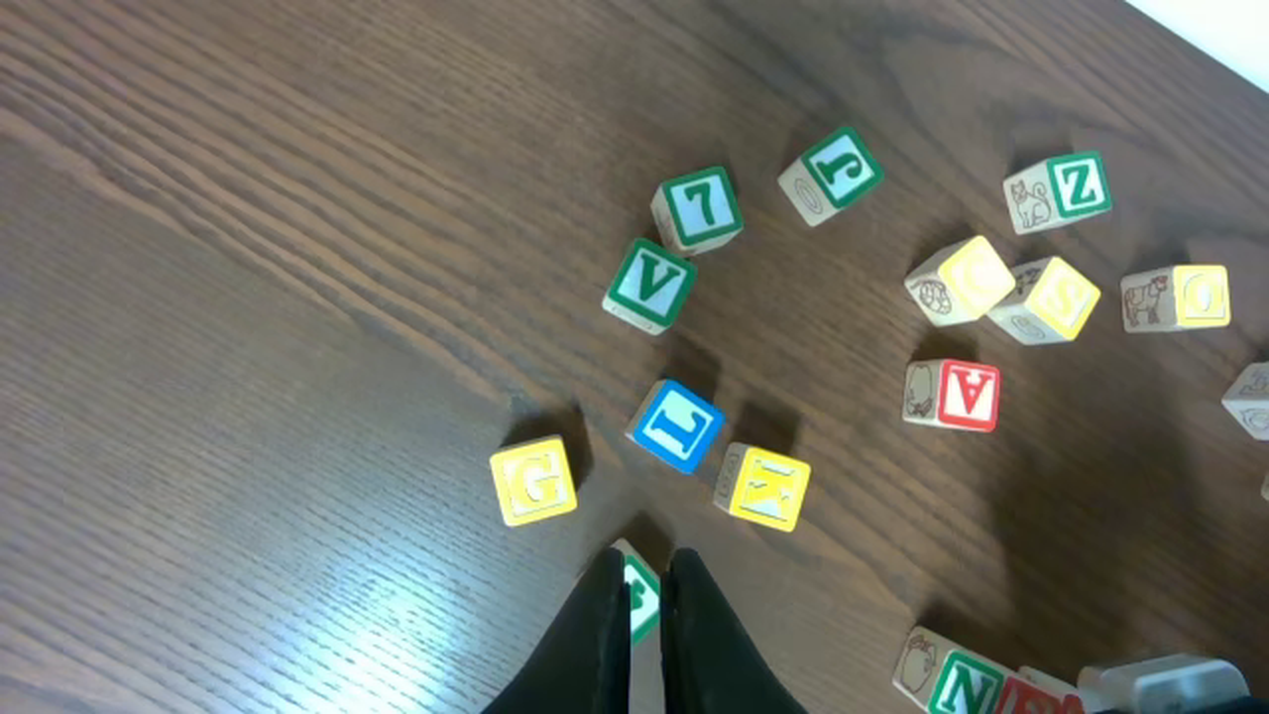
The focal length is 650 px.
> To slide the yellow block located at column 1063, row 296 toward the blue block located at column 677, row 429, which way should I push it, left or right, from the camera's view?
left
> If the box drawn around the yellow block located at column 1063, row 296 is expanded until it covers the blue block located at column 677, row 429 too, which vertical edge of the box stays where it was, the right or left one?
right
